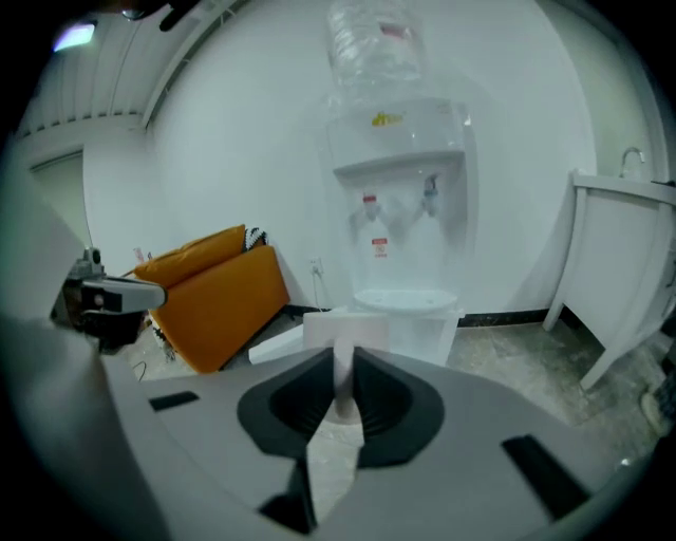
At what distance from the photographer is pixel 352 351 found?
10.7 centimetres

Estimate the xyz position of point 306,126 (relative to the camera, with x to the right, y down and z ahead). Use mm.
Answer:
(-160, -644, 572)

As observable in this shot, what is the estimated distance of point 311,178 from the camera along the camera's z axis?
2.205 feet

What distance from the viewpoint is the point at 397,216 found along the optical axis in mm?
310

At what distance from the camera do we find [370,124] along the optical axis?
0.23 m

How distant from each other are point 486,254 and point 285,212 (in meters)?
0.98

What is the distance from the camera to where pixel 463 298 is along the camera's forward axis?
0.30 metres

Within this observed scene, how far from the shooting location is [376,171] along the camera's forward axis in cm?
27.0

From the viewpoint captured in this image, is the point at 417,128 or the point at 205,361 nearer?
the point at 417,128

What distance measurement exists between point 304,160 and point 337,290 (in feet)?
2.23

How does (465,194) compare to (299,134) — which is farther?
(299,134)

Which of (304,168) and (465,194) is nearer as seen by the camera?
(465,194)

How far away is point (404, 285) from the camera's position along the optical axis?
0.37 metres

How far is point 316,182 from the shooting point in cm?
67.2

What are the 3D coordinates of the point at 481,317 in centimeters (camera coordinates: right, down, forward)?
(72.8, 25.5, 66.5)

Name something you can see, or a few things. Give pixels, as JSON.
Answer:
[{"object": "water dispenser", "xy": [400, 212]}]

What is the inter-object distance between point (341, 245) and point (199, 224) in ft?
4.98

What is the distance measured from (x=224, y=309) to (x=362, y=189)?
73.6 cm
